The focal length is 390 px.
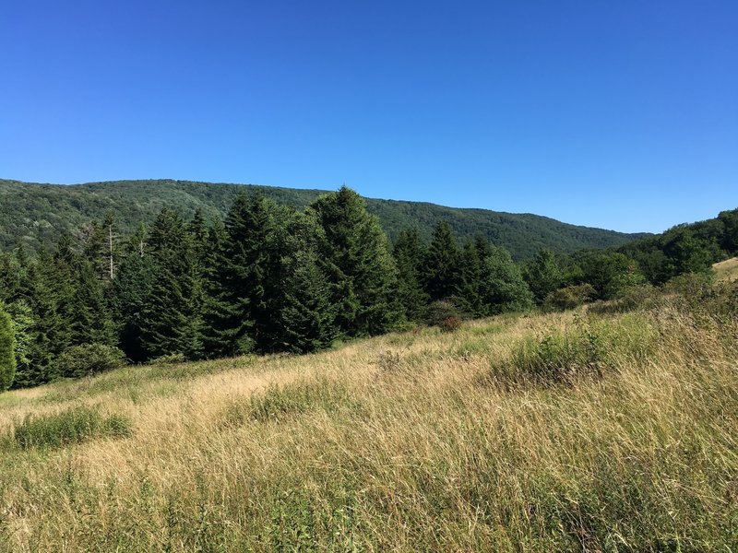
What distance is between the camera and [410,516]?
226 centimetres

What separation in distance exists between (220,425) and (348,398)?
6.36ft

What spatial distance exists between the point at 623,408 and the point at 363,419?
241cm

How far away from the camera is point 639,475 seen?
2020 millimetres

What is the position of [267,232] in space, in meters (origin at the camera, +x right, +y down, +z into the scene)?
(-8.82, -3.79, 33.34)

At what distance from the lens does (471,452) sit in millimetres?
2801

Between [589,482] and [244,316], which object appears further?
[244,316]

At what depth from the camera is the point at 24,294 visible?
40062 mm

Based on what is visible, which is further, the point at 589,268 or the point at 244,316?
the point at 589,268

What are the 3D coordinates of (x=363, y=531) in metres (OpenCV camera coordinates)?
(-0.03, 1.43, 2.16)

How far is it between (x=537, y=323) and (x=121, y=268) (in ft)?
189

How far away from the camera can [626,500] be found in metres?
1.96

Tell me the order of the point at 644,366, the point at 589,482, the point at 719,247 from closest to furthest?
the point at 589,482 < the point at 644,366 < the point at 719,247

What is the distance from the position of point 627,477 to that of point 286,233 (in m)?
32.2

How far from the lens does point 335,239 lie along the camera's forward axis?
3269 cm

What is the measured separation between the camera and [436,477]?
2568mm

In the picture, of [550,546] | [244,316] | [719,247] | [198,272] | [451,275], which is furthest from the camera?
[719,247]

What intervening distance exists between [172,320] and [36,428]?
109ft

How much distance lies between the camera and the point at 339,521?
2.17m

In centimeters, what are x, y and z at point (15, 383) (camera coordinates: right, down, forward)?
(-3314, 1007, 3609)

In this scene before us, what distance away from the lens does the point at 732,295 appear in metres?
5.12

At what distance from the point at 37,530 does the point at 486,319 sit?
17.3 metres

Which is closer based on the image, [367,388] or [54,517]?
[54,517]
